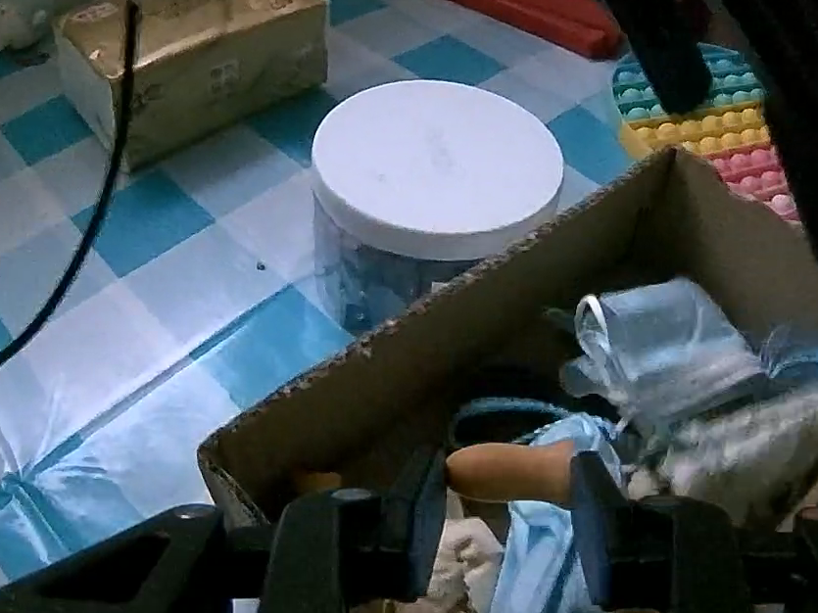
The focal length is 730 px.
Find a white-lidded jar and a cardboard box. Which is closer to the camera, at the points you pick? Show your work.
White-lidded jar: pixel (427, 175), depth ≈ 26.6 cm
Cardboard box: pixel (362, 410), depth ≈ 23.8 cm
Depths: 23.8 < 26.6
Answer: cardboard box
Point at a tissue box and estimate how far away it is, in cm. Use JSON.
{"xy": [220, 57], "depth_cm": 33.8}
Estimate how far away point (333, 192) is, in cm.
25.5
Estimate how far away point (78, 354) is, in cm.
26.4
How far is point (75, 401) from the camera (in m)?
0.250
